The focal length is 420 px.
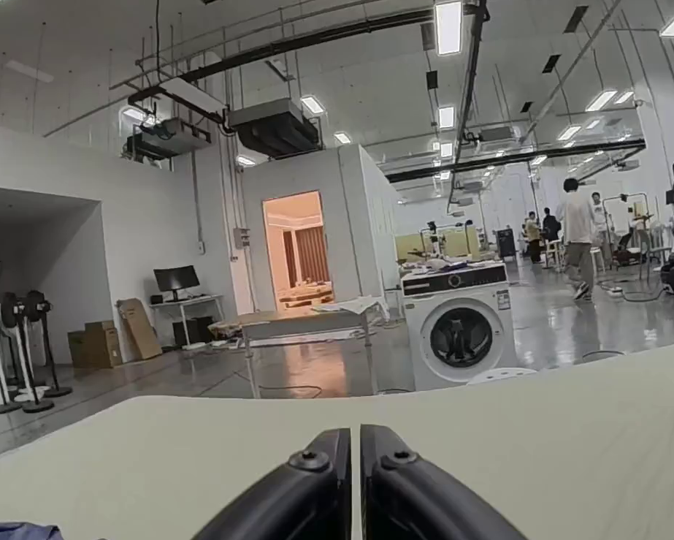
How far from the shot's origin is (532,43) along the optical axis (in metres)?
7.76

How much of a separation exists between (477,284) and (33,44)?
7.82 m

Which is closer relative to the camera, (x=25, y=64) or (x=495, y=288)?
(x=495, y=288)

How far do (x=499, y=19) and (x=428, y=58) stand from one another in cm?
198.8

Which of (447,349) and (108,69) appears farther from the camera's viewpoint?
(108,69)

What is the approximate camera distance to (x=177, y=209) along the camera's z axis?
23.268ft

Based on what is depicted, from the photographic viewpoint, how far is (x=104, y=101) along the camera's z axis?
304.43 inches

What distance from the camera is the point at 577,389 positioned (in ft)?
3.00

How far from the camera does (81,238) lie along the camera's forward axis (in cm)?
548.6

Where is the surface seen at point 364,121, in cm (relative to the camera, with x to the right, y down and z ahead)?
(62.8, -346.2, 927.7)

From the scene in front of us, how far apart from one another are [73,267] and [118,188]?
140.1 cm

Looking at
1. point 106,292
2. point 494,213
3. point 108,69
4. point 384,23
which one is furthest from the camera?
point 494,213

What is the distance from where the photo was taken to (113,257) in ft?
18.28

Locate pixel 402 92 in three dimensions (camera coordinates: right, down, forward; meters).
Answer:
(1.502, -4.127, 8.994)

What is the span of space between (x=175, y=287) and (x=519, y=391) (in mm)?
6027

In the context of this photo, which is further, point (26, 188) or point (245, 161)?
point (245, 161)

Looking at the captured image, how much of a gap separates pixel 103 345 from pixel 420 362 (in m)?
4.74

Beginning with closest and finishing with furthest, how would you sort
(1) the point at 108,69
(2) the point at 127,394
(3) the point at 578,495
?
(3) the point at 578,495, (2) the point at 127,394, (1) the point at 108,69

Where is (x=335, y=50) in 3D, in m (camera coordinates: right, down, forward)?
(-0.074, -4.499, 7.774)

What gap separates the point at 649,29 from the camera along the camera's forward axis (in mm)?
5211

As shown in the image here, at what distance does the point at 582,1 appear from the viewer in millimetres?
6007

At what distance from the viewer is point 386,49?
7.90m

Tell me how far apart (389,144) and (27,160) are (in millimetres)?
7365
